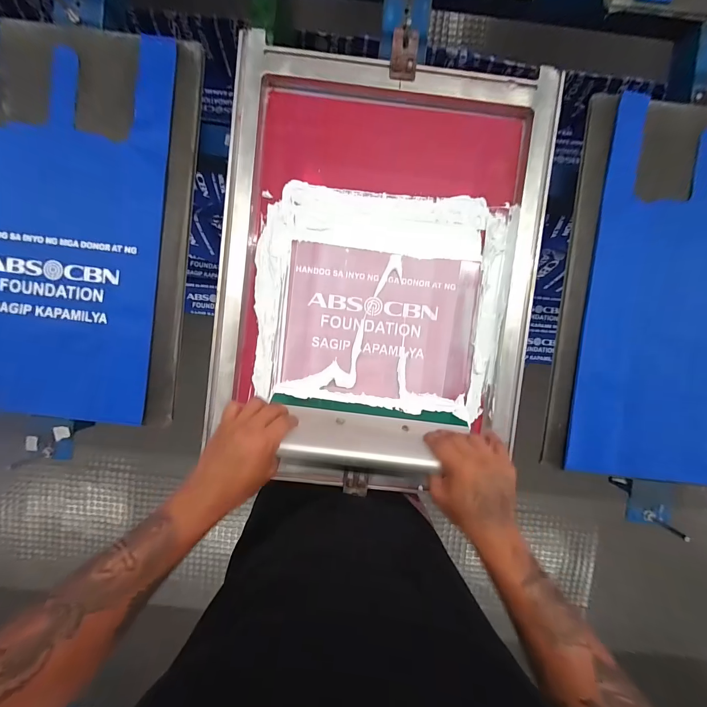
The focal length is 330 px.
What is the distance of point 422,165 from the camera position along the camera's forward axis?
512mm

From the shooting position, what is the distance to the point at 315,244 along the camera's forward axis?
0.52 m

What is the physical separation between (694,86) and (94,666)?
102.7cm

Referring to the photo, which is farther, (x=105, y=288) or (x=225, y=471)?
(x=105, y=288)

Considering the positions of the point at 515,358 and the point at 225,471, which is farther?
the point at 515,358

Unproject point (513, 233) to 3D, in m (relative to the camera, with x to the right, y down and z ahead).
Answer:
(0.247, -0.185, 0.504)

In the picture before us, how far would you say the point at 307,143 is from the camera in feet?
1.65

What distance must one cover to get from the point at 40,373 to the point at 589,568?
2031 mm

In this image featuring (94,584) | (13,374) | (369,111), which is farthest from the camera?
(13,374)

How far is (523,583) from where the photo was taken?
345 mm

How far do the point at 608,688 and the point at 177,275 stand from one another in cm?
70.8

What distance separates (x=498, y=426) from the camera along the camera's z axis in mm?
513

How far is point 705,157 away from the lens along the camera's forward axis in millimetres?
508

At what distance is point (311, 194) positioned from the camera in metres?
0.51

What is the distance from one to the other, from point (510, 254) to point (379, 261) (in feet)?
0.67

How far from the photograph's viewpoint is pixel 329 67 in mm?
477

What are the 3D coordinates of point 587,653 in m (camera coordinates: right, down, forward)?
(0.223, 0.286, 0.311)

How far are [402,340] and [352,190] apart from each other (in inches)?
9.76

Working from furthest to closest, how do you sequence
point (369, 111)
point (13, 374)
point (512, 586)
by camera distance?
point (13, 374), point (369, 111), point (512, 586)

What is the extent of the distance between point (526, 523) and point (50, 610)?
1.70 m

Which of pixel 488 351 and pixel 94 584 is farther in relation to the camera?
pixel 488 351

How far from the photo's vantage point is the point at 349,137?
0.50 meters

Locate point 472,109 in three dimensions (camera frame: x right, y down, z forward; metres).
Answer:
(0.178, -0.363, 0.486)
